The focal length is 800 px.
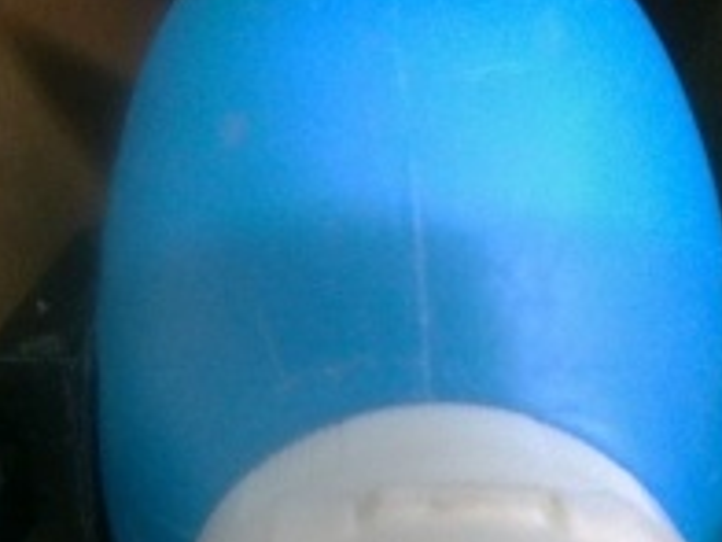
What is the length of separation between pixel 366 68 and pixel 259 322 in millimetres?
23

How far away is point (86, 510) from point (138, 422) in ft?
0.042

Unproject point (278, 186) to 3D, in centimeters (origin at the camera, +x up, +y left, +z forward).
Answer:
(0.7, 0.7, 6.6)

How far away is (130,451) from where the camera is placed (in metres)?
0.069

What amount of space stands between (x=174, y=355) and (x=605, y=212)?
3.8 centimetres

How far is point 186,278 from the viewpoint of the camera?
67 mm

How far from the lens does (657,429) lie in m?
0.068

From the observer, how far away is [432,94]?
0.218 feet

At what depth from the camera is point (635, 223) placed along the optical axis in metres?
0.069

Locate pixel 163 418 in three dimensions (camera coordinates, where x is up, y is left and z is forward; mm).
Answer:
(-12, 17, 67)

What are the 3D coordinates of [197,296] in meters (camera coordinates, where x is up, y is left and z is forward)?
(-0.002, 0.014, 0.067)

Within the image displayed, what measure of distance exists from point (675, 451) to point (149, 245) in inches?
1.88

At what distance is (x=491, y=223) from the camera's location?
6.5 cm

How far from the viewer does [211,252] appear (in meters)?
0.067

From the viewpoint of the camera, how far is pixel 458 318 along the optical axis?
64 millimetres

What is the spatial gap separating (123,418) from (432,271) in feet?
0.099

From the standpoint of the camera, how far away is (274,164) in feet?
0.217
